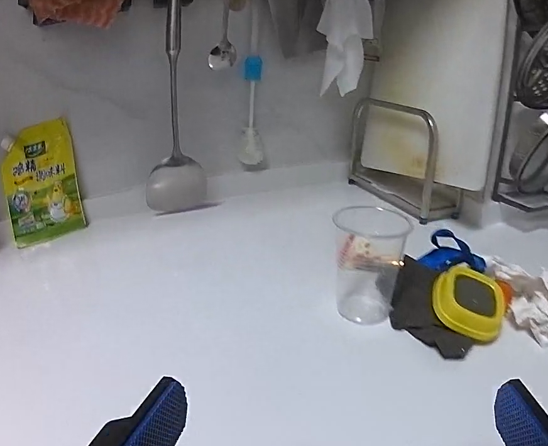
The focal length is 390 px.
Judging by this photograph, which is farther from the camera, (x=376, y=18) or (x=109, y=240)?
(x=376, y=18)

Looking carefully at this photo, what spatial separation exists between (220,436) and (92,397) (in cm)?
11.3

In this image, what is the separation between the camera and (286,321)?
346 mm

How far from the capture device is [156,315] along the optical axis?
358 millimetres

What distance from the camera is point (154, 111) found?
57.3 centimetres

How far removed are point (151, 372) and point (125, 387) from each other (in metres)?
0.026

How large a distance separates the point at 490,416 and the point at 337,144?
0.573 metres

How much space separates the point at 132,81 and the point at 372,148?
1.379 feet

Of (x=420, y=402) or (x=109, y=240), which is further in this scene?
(x=109, y=240)

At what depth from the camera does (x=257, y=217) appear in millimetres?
578

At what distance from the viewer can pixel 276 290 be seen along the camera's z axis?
395mm

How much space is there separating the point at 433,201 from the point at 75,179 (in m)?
0.560

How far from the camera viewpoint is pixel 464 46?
1.505ft

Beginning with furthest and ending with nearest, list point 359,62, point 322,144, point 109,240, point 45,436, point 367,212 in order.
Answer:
1. point 322,144
2. point 359,62
3. point 109,240
4. point 367,212
5. point 45,436

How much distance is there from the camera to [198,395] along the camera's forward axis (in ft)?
0.864

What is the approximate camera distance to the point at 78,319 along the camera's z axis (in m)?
0.353

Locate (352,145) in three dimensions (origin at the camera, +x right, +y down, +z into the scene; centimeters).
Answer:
(14.6, -15.1, 72.3)

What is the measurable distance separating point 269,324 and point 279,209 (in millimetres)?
288

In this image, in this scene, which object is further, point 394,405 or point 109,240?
point 109,240

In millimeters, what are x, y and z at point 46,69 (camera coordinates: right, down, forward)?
(-355, -241, 484)

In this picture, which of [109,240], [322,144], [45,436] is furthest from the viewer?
[322,144]

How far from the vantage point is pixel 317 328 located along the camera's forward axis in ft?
1.100

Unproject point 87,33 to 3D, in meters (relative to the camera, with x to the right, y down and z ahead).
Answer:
(-0.294, -0.291, 0.488)
